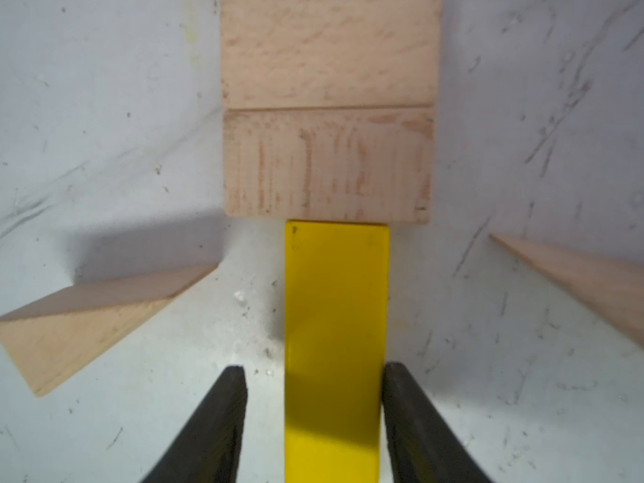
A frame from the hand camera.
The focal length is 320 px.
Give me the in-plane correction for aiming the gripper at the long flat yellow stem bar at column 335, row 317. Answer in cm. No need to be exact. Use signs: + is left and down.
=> [-1, -2]
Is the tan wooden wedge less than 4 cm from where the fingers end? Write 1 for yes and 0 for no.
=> 0
